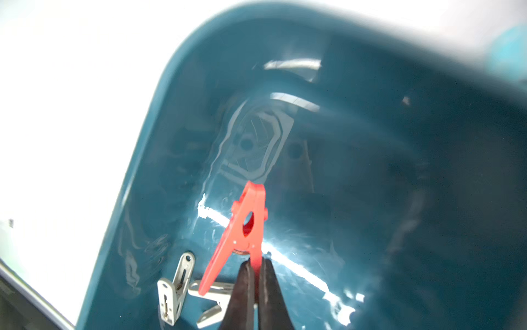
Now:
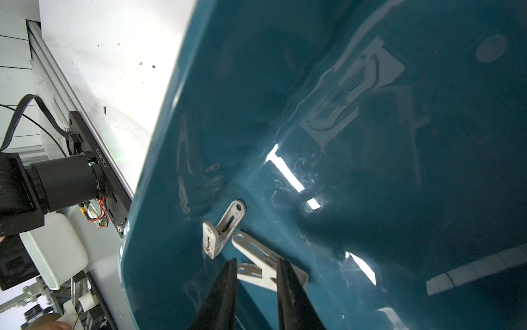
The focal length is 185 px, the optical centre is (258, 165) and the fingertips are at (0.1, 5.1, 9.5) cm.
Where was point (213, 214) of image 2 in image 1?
[166, 276]
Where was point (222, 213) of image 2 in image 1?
[174, 271]
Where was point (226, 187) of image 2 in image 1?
[173, 245]
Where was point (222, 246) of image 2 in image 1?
[181, 304]
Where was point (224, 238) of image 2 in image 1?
[181, 294]
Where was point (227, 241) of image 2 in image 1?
[185, 296]
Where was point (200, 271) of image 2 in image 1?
out of view
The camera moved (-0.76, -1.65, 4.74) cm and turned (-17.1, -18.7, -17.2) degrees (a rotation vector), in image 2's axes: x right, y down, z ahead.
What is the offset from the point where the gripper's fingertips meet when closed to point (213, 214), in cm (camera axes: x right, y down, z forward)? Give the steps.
Same point in image 1: (166, 276)
Lens distortion: small, but non-square pixels can throw off triangulation
Depth by eye ~ 13.9 cm
Right of the camera ~ -3.4 cm
Down from the camera ~ 3.5 cm
From the fingertips = (right, down, depth) - fingertips = (-3.4, 3.5, 13.9) - (0.1, 5.1, 9.5) = (-3.5, -1.6, 4.4) cm
Between the fingers? no
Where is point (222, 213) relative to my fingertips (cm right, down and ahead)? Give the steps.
Same point in image 1: (174, 271)
Lens distortion: small, but non-square pixels can throw off triangulation
Depth by eye ~ 13.8 cm
Right of the camera ~ -2.7 cm
Down from the camera ~ 3.4 cm
From the fingertips = (right, down, depth) - fingertips = (-2.7, 3.4, 13.8) - (0.1, 5.1, 9.5) = (-2.8, -1.7, 4.3) cm
Between the fingers? no
